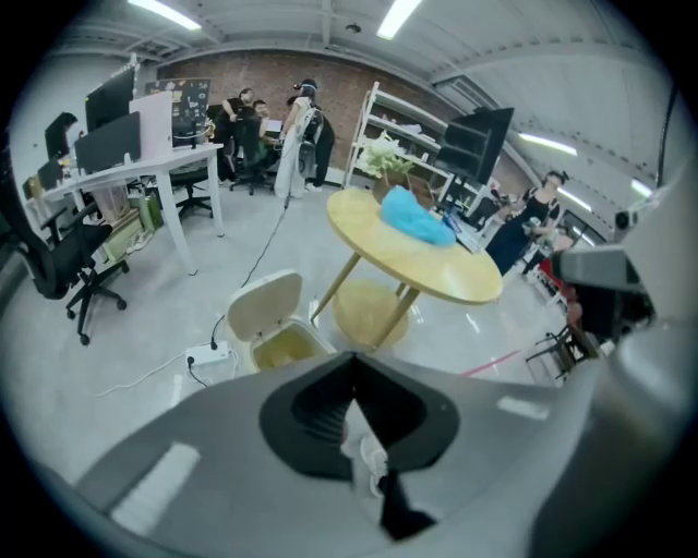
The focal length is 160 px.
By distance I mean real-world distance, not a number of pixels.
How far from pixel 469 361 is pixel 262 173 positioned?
3495mm

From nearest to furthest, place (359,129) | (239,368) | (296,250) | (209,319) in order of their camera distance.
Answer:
1. (239,368)
2. (209,319)
3. (296,250)
4. (359,129)

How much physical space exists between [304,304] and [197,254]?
96.9 centimetres

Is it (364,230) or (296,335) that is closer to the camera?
(364,230)

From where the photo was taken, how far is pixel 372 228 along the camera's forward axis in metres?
0.377

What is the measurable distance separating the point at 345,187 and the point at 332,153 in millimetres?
848

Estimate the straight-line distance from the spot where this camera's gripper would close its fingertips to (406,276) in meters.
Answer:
0.191

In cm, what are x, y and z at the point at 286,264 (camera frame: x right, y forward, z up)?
(-49.3, 122.2, 5.8)

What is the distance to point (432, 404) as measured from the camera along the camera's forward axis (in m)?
0.047

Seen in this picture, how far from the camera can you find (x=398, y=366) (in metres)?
0.086

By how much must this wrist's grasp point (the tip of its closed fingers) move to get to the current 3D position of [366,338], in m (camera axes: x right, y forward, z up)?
(0.060, 0.527, -0.217)

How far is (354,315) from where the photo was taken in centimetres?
70.5

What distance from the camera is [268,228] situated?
1515mm

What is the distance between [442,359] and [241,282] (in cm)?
142.7

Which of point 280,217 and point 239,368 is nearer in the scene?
point 239,368

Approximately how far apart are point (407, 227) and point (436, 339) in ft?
3.296

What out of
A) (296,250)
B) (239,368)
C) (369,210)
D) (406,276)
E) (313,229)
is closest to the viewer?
(406,276)

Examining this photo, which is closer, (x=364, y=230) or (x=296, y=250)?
(x=364, y=230)

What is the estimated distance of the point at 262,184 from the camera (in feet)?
7.774

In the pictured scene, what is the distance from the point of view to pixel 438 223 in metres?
0.395

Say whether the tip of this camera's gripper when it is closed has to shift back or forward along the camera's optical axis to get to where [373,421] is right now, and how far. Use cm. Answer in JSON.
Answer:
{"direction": "back", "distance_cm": 3.1}

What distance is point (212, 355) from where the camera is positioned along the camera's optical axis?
1.941 feet

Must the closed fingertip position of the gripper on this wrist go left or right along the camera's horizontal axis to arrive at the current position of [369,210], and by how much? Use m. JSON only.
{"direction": "right", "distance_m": 0.048}

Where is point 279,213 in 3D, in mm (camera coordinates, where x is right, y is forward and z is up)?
(-831, 1797, 695)

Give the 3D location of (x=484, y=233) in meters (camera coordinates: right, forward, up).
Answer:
(4.163, 4.194, 1.177)

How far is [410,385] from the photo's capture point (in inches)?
2.36

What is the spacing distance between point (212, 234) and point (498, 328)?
2962 mm
